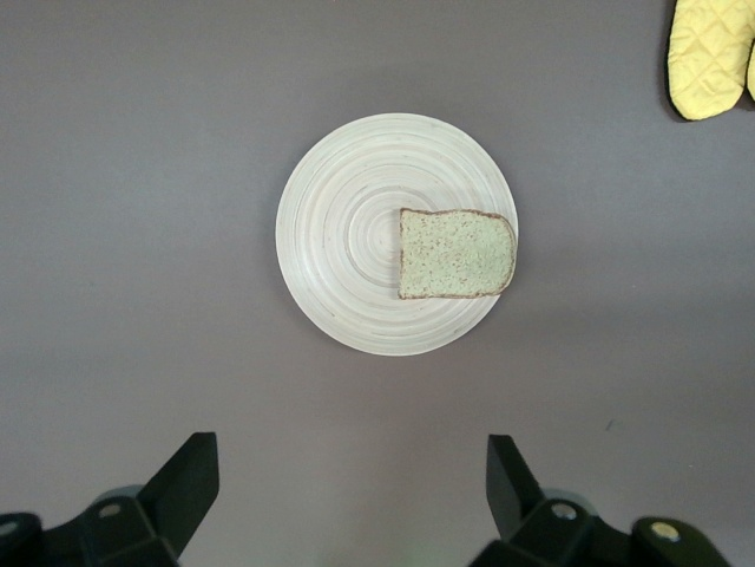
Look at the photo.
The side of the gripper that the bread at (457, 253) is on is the right.
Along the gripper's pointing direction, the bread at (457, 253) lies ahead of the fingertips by 41.3 centimeters.
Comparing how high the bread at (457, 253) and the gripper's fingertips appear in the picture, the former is higher.
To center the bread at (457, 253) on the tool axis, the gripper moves 10.4 centimeters right and 7.0 centimeters up.
